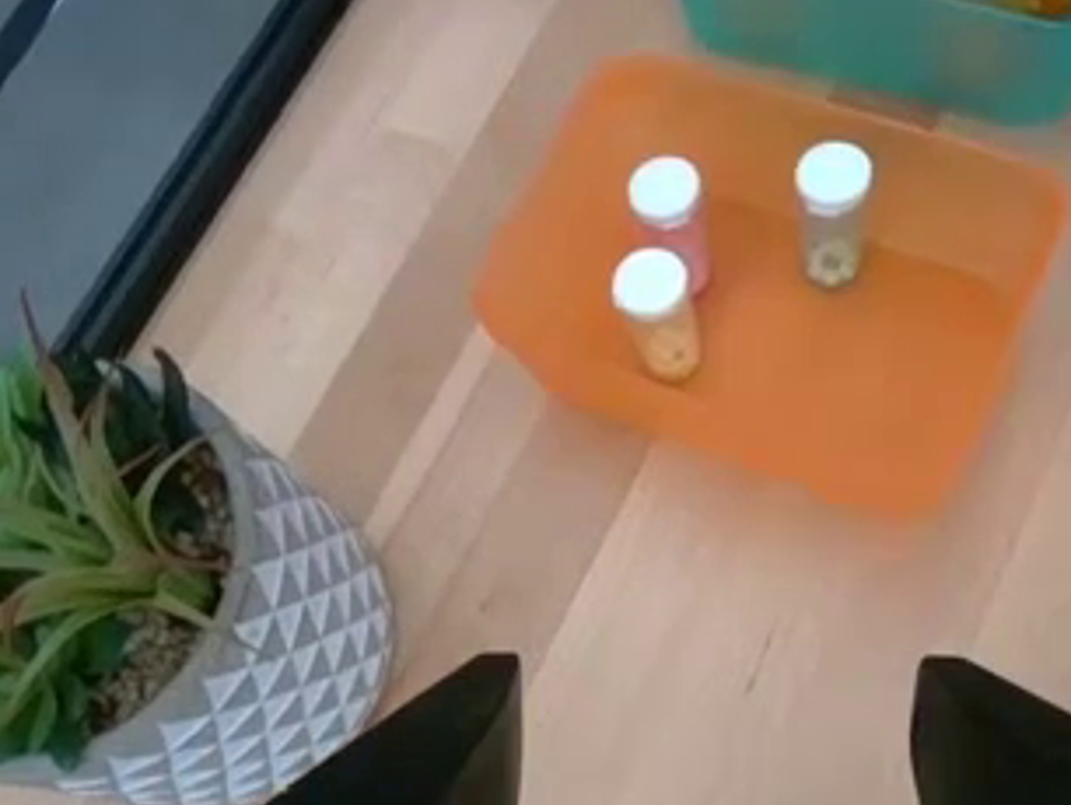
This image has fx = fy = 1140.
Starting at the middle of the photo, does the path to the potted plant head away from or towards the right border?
away from
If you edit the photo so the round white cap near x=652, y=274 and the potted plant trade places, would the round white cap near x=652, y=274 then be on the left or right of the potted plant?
left
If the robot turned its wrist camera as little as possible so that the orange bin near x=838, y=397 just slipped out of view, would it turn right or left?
left
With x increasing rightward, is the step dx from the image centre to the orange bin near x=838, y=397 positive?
yes
